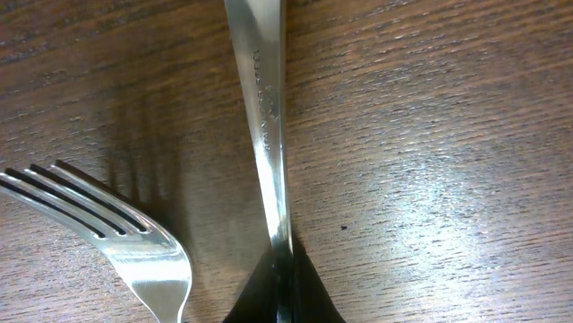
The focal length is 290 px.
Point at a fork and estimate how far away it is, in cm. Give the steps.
Location: (60, 191)
Endpoints: (30, 166), (187, 296)
Span in the image = √((187 − 30)² + (296 − 166)²) = 204 px
True span ≈ 6.3 cm
Depth = focal length × true span ÷ span in the image = 290 × 6.3 ÷ 204 = 9.0 cm
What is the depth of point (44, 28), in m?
0.066
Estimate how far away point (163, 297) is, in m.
0.102
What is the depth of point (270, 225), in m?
0.089
